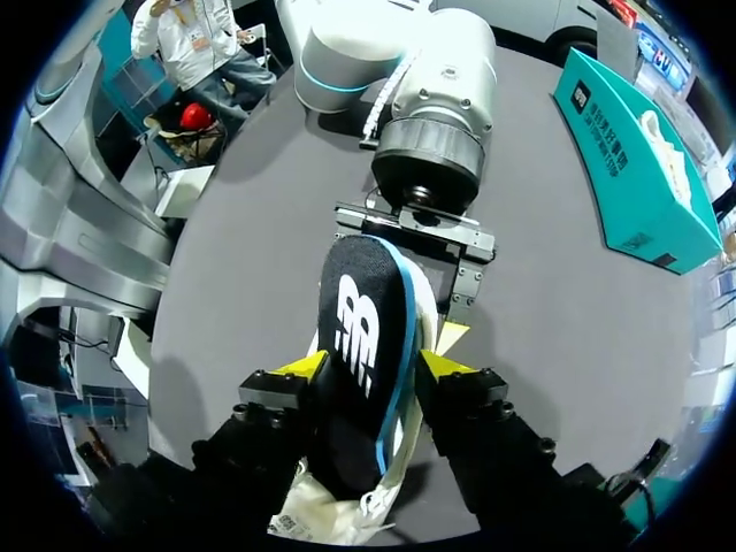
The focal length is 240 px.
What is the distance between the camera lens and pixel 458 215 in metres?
0.171

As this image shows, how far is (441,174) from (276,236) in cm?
21.4

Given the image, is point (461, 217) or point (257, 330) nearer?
point (461, 217)

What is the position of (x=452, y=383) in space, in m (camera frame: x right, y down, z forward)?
(0.030, 0.044, 0.079)

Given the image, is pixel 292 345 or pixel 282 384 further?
pixel 292 345

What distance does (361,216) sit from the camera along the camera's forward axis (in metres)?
0.191

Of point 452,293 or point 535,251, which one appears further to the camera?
point 535,251

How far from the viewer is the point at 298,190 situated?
29.1 centimetres

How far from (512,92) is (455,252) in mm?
382

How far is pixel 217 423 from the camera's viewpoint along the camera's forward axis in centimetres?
20.5

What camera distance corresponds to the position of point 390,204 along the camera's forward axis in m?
0.185

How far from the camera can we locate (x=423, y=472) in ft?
0.557

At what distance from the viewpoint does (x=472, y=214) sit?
9.83 inches

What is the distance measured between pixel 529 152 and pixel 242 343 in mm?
451

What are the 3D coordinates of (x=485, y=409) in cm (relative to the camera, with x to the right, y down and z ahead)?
(4.0, 5.0, 6.7)

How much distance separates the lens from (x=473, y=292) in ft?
0.578

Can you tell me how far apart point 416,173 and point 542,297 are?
196 millimetres

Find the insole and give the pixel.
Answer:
(362,321)
